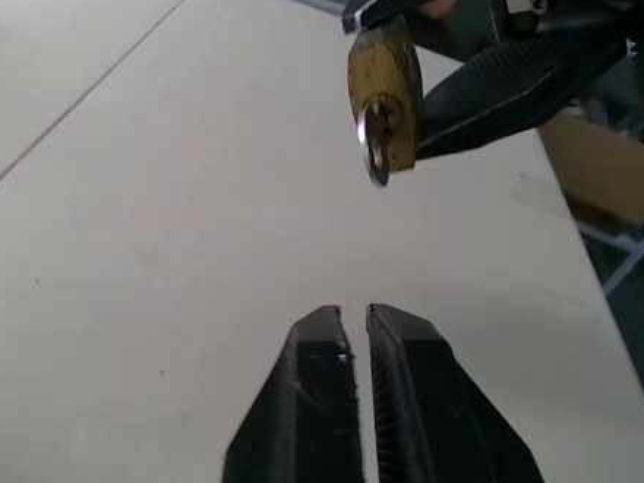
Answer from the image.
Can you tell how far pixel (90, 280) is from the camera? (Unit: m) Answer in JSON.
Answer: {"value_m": 0.269}
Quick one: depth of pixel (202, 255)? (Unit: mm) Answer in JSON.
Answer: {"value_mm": 307}
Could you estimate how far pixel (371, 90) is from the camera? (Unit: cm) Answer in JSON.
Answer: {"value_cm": 12.7}
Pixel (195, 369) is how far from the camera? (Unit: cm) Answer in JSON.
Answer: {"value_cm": 24.9}
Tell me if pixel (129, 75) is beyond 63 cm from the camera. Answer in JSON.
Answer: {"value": false}
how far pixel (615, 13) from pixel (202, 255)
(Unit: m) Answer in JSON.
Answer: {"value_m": 0.218}
